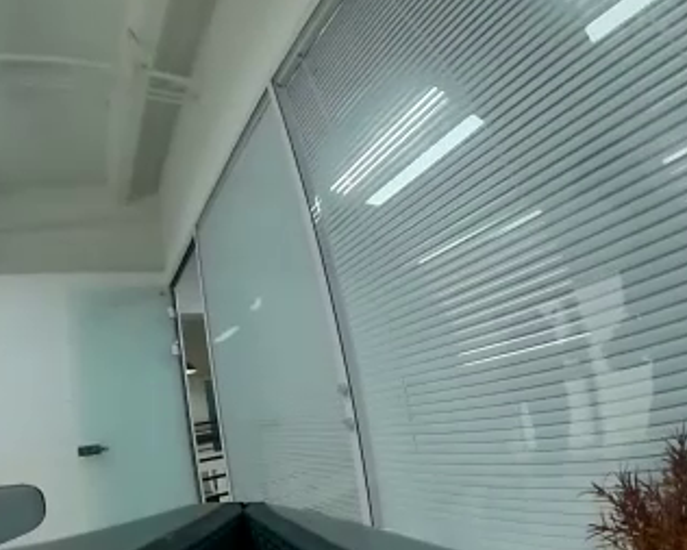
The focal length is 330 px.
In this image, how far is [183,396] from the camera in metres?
2.36

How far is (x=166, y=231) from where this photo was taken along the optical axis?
8.968ft

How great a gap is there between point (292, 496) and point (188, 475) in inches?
65.82

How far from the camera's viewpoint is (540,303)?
0.56 metres

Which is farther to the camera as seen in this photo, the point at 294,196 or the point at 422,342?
the point at 294,196

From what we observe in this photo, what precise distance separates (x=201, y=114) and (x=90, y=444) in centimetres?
254.6

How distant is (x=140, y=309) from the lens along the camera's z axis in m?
2.45

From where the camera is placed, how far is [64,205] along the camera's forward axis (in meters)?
2.46

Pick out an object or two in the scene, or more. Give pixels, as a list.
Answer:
- plant [679, 538]

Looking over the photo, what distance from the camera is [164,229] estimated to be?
2773 mm

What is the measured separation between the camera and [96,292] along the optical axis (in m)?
2.29

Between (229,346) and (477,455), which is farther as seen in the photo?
(229,346)

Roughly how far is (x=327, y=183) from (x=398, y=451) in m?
0.78

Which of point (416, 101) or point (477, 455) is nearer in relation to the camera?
point (477, 455)

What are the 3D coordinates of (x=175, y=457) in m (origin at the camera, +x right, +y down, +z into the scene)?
(-1.300, 1.454, 2.103)

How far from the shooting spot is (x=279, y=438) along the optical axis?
1140mm

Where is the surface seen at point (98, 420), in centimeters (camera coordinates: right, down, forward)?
(-183.5, 108.1, 186.3)

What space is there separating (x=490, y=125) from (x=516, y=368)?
45.9 cm
